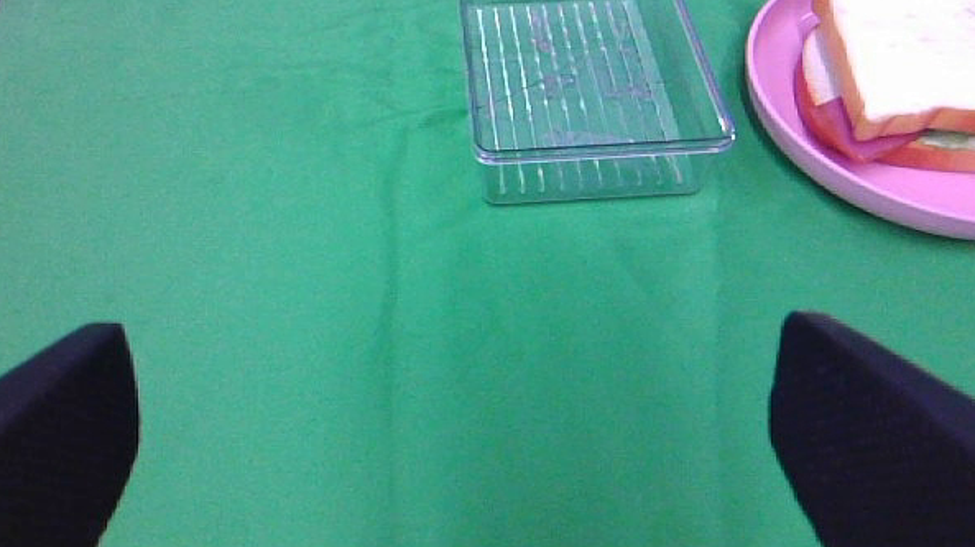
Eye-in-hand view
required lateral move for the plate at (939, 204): right
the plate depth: 43.6 cm
